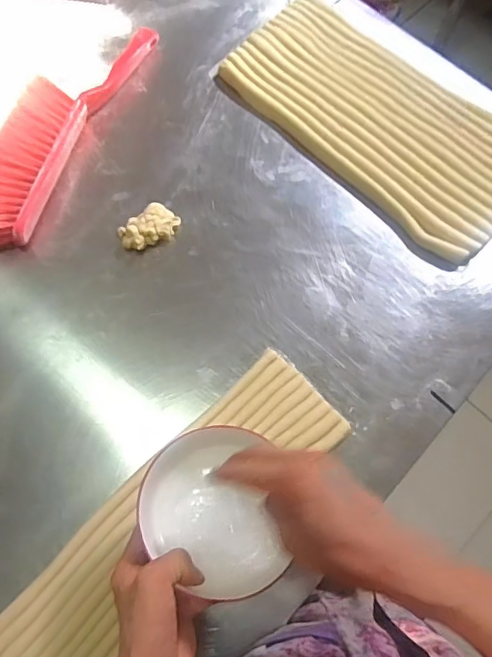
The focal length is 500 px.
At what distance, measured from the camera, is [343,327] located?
2.034ft

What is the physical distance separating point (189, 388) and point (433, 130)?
1.578 ft

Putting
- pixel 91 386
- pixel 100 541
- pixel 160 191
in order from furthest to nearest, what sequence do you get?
1. pixel 160 191
2. pixel 91 386
3. pixel 100 541

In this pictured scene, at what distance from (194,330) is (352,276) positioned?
21.1 cm

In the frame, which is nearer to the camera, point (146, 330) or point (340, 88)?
point (146, 330)

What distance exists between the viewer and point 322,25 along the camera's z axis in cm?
75.7

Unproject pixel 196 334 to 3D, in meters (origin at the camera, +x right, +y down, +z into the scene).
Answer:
(-0.061, 0.008, 0.614)

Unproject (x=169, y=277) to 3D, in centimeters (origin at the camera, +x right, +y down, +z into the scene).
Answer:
(-9.6, -6.3, 63.4)

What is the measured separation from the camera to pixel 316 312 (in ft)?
2.056

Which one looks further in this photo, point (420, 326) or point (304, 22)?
point (304, 22)

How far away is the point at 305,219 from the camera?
2.202 feet

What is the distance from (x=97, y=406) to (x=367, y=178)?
45.0 centimetres

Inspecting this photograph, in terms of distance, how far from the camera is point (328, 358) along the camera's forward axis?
605 millimetres

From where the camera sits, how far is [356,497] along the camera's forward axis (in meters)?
0.313

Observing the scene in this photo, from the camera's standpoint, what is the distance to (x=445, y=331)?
0.623 metres

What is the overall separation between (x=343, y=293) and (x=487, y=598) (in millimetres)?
398

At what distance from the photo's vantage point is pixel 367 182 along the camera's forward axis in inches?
26.81

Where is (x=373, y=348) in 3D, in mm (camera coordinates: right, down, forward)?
(154, 25, 610)

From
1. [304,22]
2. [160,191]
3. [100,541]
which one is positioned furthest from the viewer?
[304,22]

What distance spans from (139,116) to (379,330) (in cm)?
44.2

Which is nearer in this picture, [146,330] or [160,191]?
[146,330]

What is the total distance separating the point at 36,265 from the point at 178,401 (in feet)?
0.811

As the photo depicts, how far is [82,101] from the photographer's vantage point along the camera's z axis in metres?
0.681
